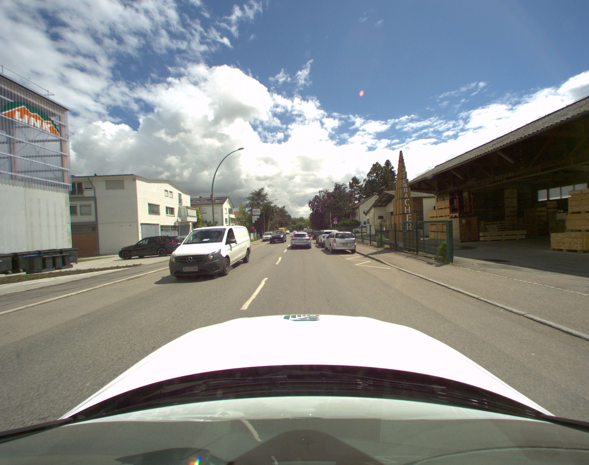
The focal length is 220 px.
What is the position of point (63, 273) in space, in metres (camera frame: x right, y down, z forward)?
(-11.87, 2.11, 11.13)

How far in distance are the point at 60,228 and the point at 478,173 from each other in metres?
33.6

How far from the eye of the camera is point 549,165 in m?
12.4

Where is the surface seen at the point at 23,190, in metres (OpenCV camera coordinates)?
(-18.90, -2.78, 15.12)

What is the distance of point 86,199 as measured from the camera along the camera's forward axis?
90.4ft

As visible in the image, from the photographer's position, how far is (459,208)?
17763 mm

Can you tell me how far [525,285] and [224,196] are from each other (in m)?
67.5

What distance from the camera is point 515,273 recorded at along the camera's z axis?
669 cm

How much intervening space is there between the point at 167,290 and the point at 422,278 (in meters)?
7.58

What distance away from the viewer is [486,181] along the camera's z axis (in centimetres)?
1651

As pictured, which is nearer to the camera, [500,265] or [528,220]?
[500,265]

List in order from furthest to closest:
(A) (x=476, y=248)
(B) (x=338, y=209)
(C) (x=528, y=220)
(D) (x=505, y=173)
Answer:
(B) (x=338, y=209), (C) (x=528, y=220), (D) (x=505, y=173), (A) (x=476, y=248)

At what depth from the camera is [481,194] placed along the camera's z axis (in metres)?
22.6

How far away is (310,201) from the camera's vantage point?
66525 millimetres

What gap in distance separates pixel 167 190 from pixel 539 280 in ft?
131

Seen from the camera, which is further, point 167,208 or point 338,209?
point 338,209

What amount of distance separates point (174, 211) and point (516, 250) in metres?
40.4

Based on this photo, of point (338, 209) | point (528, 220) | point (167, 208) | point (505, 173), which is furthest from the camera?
point (338, 209)

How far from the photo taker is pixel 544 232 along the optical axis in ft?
65.1

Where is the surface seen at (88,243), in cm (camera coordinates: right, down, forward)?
(-2646, 151, 2782)

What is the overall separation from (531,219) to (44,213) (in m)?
40.9

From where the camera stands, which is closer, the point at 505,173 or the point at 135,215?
the point at 505,173

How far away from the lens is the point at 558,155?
480 inches
